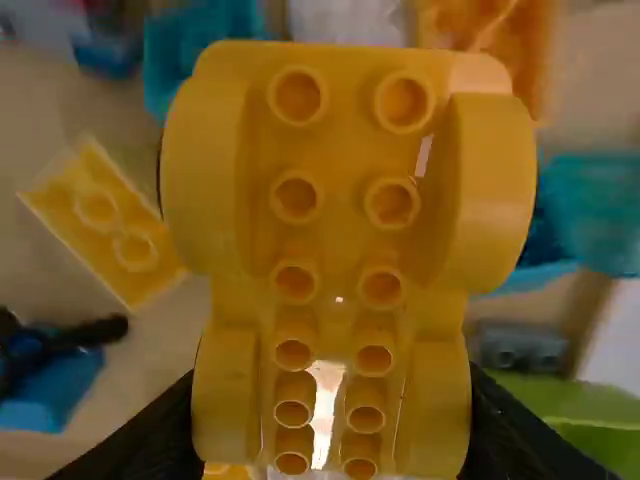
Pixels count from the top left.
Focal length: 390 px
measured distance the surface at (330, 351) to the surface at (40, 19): 11.6 cm
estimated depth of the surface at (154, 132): 13.3 cm
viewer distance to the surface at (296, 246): 6.8 cm
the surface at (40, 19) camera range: 10.5 cm
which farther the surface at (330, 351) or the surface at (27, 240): the surface at (27, 240)
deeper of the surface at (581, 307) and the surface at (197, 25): the surface at (581, 307)
